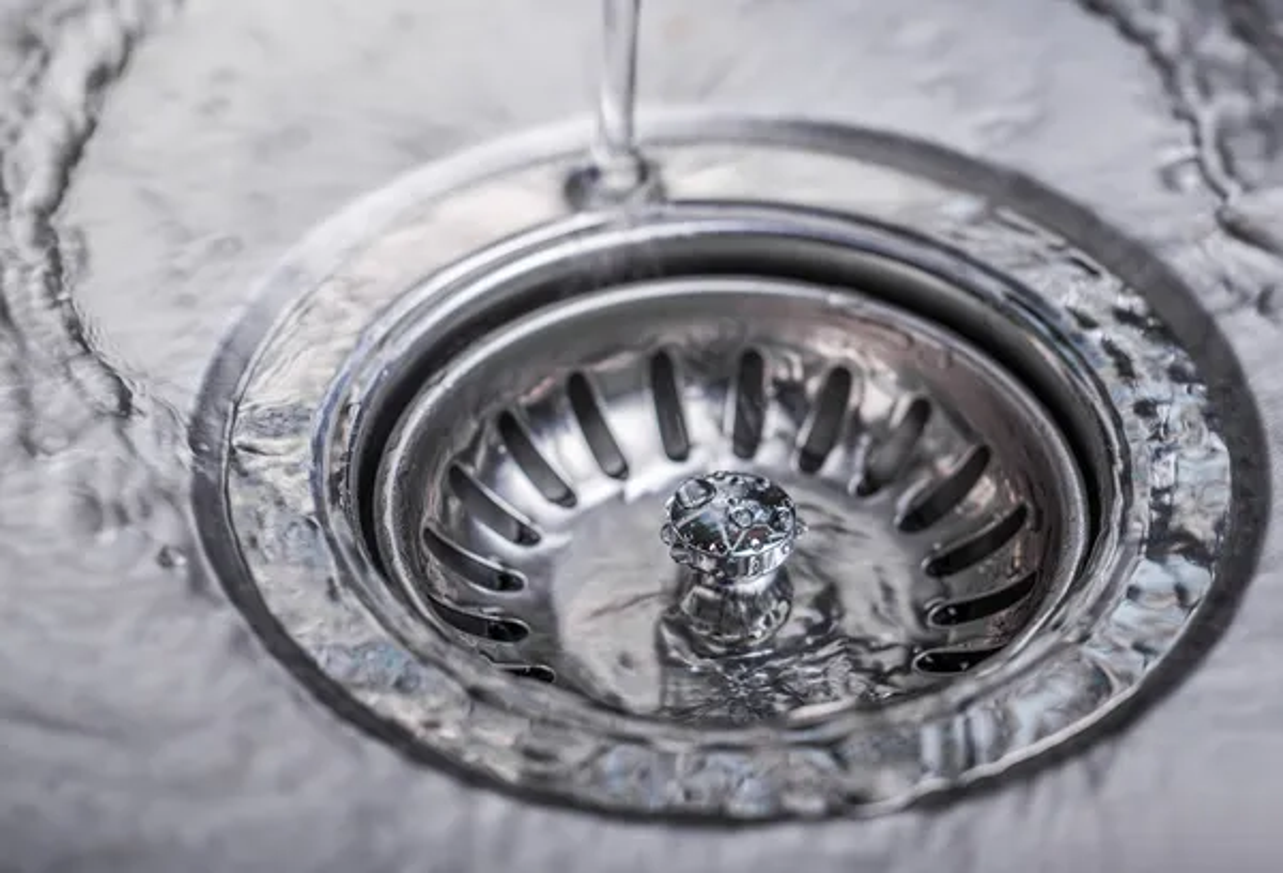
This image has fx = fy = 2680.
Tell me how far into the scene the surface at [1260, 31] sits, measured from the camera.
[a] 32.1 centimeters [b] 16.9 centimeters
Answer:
a
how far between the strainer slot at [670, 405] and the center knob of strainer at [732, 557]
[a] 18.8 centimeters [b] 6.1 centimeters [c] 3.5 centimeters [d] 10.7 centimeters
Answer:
c
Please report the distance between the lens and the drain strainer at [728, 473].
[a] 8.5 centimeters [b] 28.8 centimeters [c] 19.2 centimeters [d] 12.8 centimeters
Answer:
b
